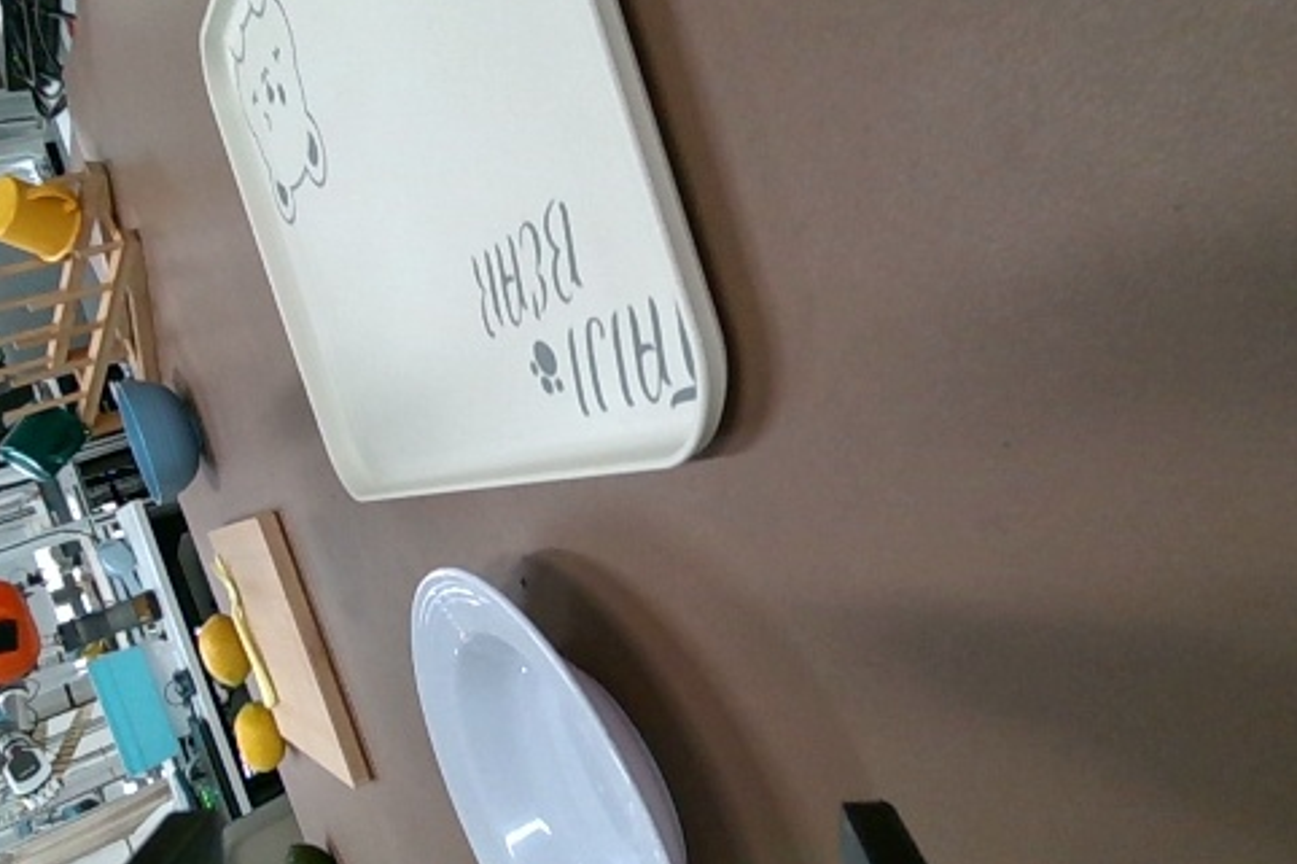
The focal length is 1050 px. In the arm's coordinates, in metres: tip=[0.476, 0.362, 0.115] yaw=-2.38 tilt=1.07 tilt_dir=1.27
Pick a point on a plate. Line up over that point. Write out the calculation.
Plate: pixel (558, 792)
Going straight down, the gripper lands at: (1014, 565)
Gap right in the image ≈ -0.178 m
Gap up in the image ≈ -0.243 m
Image right, in the arm's axes = (cos(yaw), sin(yaw)) = (cos(-2.38), sin(-2.38)) = (-0.724, -0.690)
Image up, in the arm's axes = (-sin(yaw), cos(yaw)) = (0.690, -0.724)
Move = gap right × image right + gap up × image up = -0.178 × (-0.724, -0.690) + (-0.243) × (0.690, -0.724) = (-0.039, 0.299) m
Target = tip + move = (0.476, 0.362) + (-0.039, 0.299) = (0.437, 0.661) m
Length of the move = √((-0.039)² + 0.299²) = 0.302 m
Lined up before moving (within 0.02 m)? 0.302 ≥ 0.02, so no
